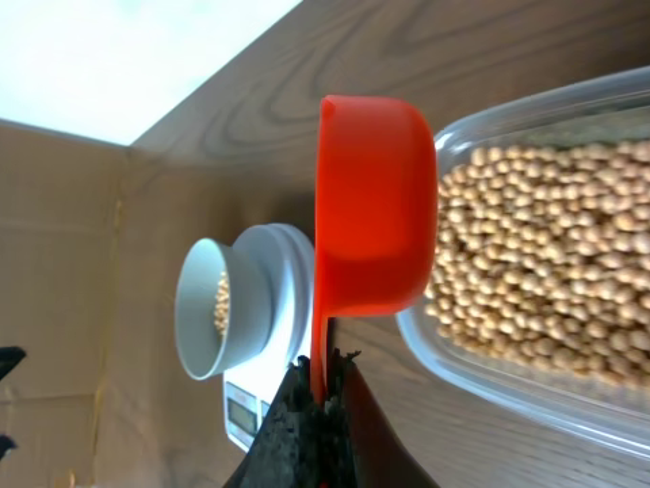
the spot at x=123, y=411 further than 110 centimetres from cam no
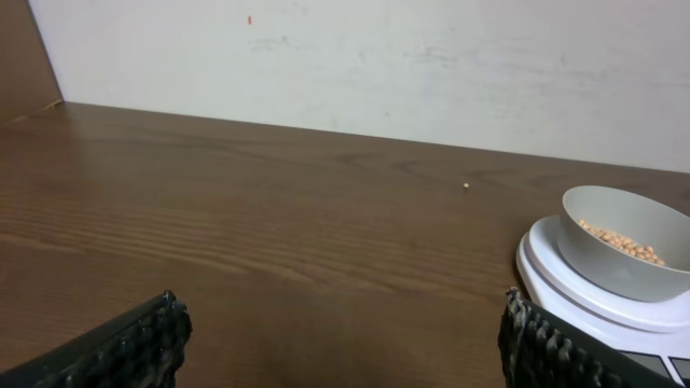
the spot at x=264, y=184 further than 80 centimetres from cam no
